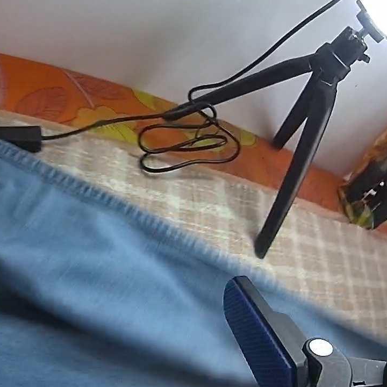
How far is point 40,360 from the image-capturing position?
14.8 centimetres

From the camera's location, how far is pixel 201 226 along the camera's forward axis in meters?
0.26

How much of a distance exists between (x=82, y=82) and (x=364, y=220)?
387mm

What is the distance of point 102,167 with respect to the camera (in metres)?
0.24

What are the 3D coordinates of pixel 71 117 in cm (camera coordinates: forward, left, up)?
(26.5, 10.3, 6.6)

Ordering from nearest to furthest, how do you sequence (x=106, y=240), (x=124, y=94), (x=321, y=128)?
(x=106, y=240) < (x=321, y=128) < (x=124, y=94)

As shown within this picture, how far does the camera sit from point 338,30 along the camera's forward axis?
287 millimetres

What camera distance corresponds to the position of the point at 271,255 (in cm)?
28.8

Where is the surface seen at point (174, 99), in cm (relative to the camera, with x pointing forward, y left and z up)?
(34.9, 1.8, 10.2)

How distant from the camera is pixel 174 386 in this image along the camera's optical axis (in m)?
0.18

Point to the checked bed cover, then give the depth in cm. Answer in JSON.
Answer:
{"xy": [303, 219], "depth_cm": 34.6}

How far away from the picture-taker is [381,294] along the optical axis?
0.37m

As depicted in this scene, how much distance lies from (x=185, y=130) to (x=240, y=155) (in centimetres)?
6.7

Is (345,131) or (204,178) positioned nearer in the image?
(204,178)

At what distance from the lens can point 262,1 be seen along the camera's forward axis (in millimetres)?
269

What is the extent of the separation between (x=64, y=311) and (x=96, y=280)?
0.088 ft

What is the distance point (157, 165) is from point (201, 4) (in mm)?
155

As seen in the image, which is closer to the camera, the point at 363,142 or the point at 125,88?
the point at 125,88
